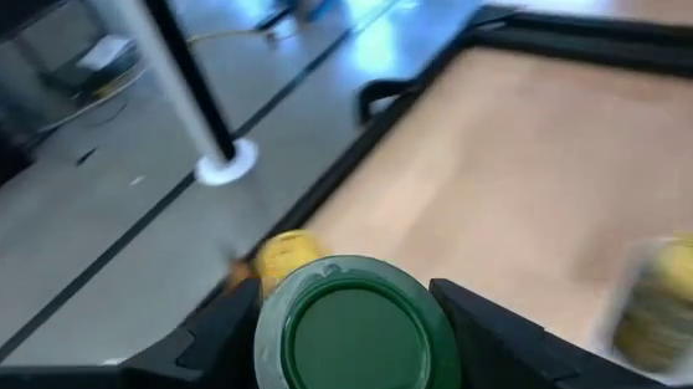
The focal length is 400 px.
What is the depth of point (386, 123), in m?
0.505
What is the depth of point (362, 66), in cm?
213.5
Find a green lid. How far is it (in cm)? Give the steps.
Pixel: (360, 379)
Edges: (255, 351), (455, 351)
Apparent size = 455 - 255 = 200 px
Actual size: about 4.1 cm
Distance from the camera = focal length * actual size / apparent size = 400 * 4.1 / 200 = 8.2 cm
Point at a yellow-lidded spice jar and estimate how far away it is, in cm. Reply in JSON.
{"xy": [652, 336], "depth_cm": 25.5}
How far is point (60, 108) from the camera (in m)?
2.702
